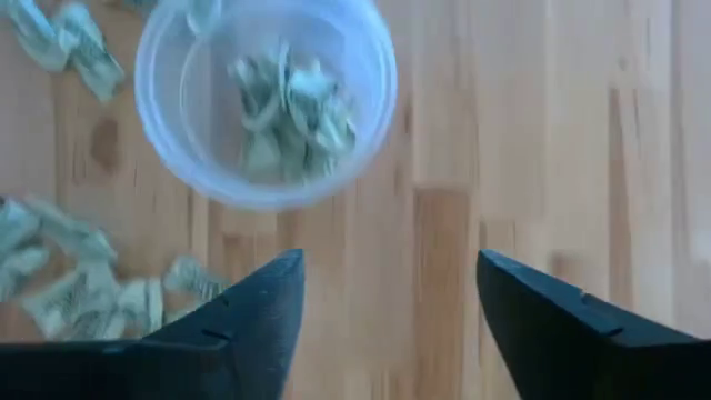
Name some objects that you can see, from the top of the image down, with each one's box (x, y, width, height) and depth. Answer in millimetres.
1. clear plastic bowl: [134, 0, 264, 209], 236 mm
2. green wrapped candy: [0, 0, 69, 72], 217 mm
3. green wrapped candy: [53, 2, 73, 101], 221 mm
4. green wrapped candy: [27, 198, 91, 64], 219 mm
5. green wrapped candy: [0, 198, 40, 61], 216 mm
6. green wrapped candy: [0, 247, 50, 55], 214 mm
7. green wrapped candy: [163, 256, 67, 45], 223 mm
8. green wrapped candy: [22, 262, 97, 77], 216 mm

